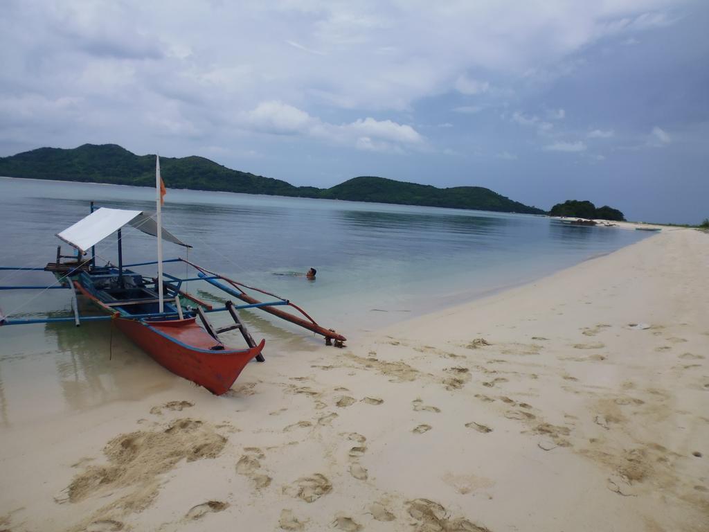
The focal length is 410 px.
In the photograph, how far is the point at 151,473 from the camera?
3.74 m

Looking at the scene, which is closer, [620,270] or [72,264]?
[72,264]

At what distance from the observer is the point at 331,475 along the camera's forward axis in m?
3.70

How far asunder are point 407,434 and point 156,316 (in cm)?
481

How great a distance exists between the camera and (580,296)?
38.2 feet

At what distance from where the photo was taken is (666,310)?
8.96 metres

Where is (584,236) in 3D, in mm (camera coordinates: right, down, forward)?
(27998, -3589, 49531)

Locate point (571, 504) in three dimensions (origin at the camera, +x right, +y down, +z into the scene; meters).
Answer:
(1.79, 1.96, 3.34)

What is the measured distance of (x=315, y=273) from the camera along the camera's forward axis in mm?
15164

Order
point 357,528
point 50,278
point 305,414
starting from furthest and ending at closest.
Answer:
point 50,278, point 305,414, point 357,528

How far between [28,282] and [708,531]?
16.5 metres

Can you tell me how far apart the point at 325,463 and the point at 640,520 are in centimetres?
260

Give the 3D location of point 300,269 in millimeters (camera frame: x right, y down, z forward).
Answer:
(-2359, 165, 17625)

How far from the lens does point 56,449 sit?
14.0 ft

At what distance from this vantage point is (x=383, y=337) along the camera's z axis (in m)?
8.50

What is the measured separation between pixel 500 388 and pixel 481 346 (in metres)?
1.95

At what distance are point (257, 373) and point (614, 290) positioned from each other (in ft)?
36.1

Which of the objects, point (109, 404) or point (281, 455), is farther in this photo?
point (109, 404)

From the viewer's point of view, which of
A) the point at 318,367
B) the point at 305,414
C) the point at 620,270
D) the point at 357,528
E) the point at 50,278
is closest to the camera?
the point at 357,528

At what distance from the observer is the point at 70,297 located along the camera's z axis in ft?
38.1

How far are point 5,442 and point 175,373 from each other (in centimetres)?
207

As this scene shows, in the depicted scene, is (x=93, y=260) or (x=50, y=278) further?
(x=50, y=278)

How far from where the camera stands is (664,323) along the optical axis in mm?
7988
